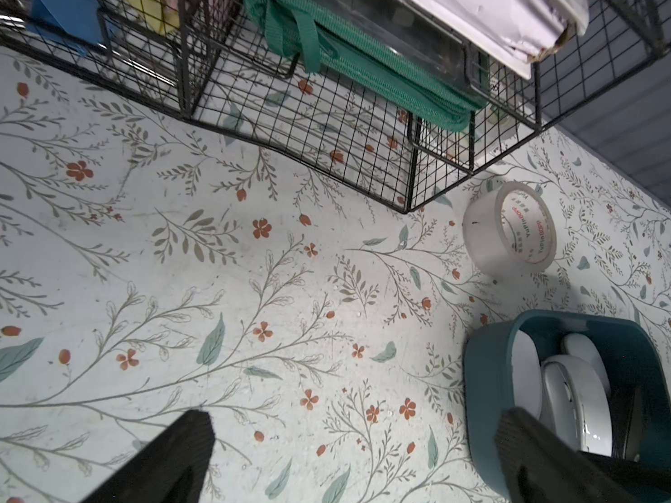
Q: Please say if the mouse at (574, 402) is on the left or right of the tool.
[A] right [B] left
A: [A] right
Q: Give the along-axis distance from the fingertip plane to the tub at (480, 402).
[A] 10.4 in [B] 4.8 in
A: [B] 4.8 in
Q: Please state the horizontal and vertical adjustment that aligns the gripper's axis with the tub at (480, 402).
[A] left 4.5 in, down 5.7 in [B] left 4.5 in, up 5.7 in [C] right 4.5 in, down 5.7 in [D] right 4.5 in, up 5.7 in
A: [C] right 4.5 in, down 5.7 in
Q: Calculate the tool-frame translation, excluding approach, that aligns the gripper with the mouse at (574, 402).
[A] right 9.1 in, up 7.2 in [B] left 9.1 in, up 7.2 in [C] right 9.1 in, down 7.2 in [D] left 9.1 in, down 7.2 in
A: [C] right 9.1 in, down 7.2 in
